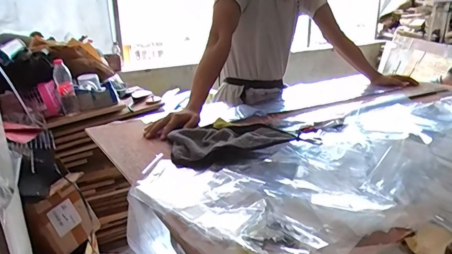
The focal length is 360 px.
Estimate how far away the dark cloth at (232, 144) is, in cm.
80.7
